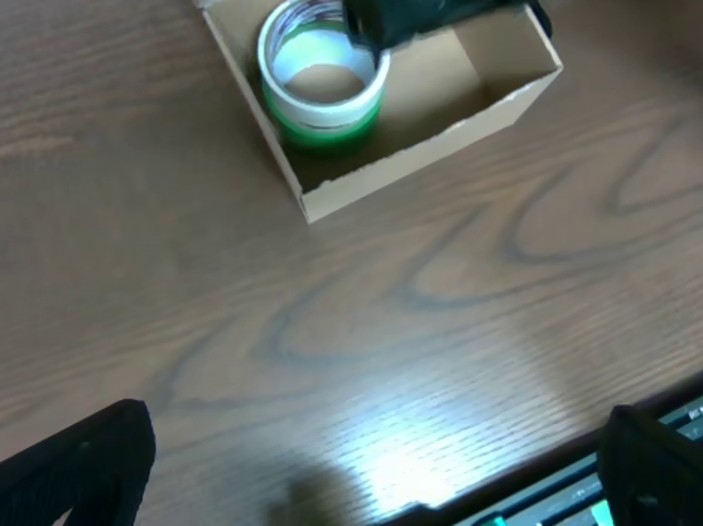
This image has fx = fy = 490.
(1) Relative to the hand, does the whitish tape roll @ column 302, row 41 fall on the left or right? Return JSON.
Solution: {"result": "left"}
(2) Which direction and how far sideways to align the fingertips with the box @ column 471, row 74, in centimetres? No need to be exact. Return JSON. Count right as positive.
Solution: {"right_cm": 8}
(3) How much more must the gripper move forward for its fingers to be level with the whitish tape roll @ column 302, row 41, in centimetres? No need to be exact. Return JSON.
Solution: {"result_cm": 33}
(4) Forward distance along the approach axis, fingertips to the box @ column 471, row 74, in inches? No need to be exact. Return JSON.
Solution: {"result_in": 15}
